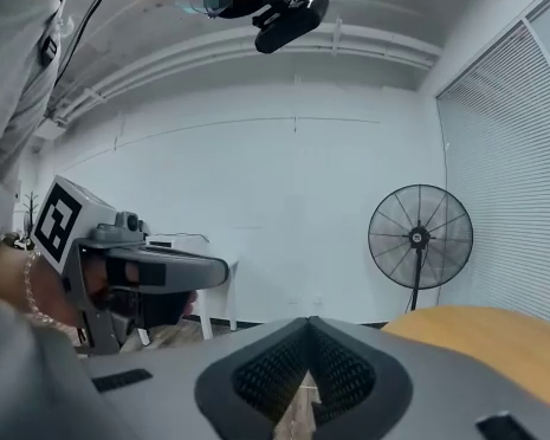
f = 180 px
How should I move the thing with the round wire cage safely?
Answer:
Switch it off and unplug it, then carry it by its pole and keep your fingers out of the cage.
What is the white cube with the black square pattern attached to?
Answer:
The white cube is attached to the grey hand-held device on the left.
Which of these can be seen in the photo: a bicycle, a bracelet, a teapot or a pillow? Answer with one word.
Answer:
Bracelet
Need depth of the standing fan at [421, 235] from the camera. Answer in cm. Roughly is fine.
Answer:
About 109 cm
